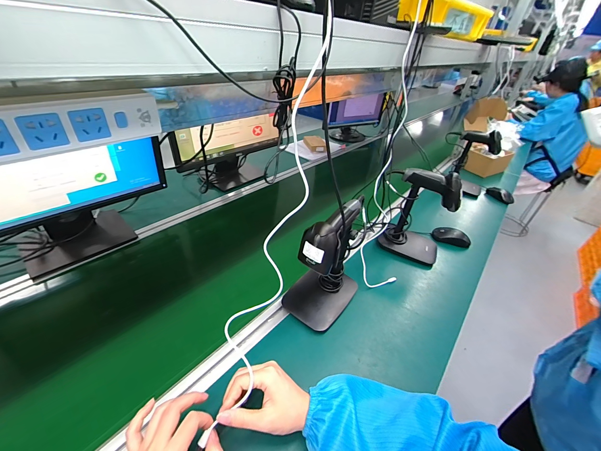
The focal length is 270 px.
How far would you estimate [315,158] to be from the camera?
130.9 centimetres

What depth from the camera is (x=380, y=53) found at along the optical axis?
552 millimetres

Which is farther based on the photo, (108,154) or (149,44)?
(108,154)

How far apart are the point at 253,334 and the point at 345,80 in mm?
1370

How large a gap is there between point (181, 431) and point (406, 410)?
0.31 metres

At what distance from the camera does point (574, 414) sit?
454 millimetres

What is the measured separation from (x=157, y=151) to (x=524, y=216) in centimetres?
264.5

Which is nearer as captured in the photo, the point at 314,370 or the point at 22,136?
the point at 22,136

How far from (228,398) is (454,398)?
63.13 inches

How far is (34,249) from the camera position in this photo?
2.125 feet

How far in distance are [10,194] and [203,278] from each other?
601 millimetres

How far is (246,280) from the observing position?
1.03 meters

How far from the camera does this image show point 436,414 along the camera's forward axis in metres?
0.40

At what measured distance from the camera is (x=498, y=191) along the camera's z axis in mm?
1101

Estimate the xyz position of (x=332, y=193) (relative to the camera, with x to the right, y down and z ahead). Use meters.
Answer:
(0.212, -0.209, 1.734)

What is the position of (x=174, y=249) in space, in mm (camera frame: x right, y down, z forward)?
(-443, 85, 930)

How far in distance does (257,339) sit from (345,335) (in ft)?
0.59

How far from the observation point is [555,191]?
1.95 meters

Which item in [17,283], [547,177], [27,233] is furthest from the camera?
[547,177]

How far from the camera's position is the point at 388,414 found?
39.0cm

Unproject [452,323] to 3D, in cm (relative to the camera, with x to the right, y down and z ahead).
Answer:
(34.0, 21.9, 59.3)

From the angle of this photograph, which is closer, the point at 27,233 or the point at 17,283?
the point at 17,283

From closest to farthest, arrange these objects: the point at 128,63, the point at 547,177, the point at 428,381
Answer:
the point at 128,63, the point at 428,381, the point at 547,177
